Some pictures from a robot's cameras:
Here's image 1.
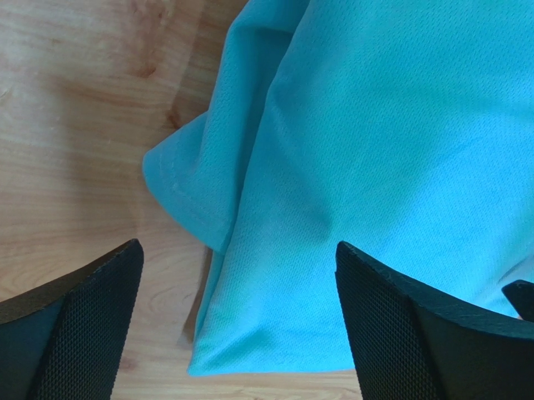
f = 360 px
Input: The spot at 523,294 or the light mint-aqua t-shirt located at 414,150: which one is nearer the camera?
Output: the light mint-aqua t-shirt located at 414,150
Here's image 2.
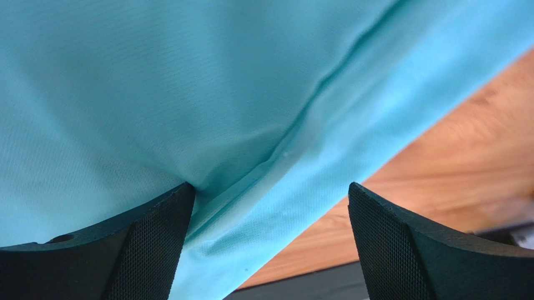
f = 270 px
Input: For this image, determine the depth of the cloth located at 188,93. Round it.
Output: roughly 12cm
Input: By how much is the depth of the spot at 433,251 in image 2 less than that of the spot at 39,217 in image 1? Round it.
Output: 7cm
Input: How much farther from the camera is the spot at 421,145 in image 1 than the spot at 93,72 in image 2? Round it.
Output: 4cm
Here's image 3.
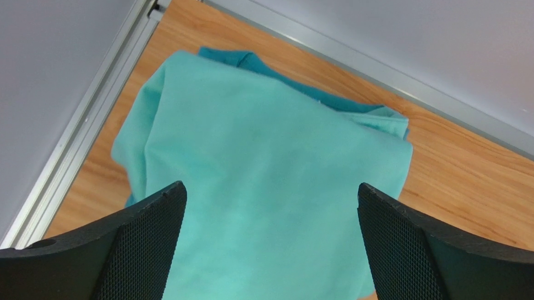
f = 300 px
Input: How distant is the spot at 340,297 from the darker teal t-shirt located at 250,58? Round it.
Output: roughly 24cm
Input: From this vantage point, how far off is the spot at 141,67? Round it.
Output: roughly 31cm
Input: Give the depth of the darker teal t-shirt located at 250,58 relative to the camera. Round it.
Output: roughly 31cm
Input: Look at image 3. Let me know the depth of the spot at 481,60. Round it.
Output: roughly 26cm
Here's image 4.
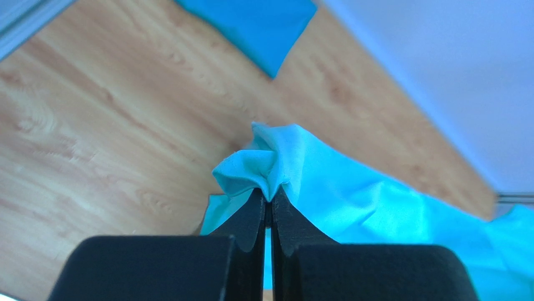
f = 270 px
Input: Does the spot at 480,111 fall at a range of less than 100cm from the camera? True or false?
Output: true
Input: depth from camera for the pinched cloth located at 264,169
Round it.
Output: roughly 14cm
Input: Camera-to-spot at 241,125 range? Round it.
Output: roughly 47cm
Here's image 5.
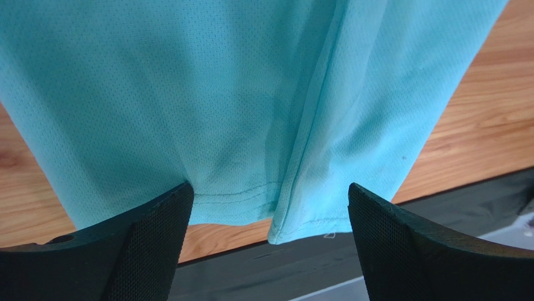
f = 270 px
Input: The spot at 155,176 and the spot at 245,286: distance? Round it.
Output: roughly 16cm
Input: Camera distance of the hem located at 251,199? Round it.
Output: roughly 17cm
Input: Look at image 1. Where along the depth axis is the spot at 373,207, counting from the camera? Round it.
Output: roughly 16cm
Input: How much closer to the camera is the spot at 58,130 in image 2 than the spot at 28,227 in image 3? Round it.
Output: 19cm
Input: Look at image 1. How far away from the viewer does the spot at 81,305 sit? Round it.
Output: roughly 9cm
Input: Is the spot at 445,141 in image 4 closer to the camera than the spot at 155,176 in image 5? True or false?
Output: false
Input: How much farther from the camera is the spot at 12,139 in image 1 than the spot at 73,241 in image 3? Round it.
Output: 4cm
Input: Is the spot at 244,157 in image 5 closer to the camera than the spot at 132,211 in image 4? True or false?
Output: true
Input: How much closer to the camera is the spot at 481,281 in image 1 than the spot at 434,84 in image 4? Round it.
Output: 46cm
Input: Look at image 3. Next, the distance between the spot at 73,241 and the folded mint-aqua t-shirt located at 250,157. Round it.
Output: roughly 19cm
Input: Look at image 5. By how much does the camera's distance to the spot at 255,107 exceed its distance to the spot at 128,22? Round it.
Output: roughly 4cm
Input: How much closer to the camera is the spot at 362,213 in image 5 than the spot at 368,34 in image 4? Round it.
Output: 51cm
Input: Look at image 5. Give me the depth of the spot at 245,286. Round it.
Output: roughly 24cm
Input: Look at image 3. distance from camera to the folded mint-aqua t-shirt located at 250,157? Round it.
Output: roughly 26cm
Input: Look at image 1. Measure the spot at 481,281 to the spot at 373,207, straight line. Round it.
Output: roughly 9cm
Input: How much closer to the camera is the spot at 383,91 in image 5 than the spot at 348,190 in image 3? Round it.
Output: 12cm
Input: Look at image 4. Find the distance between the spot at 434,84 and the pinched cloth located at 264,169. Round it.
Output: roughly 68cm
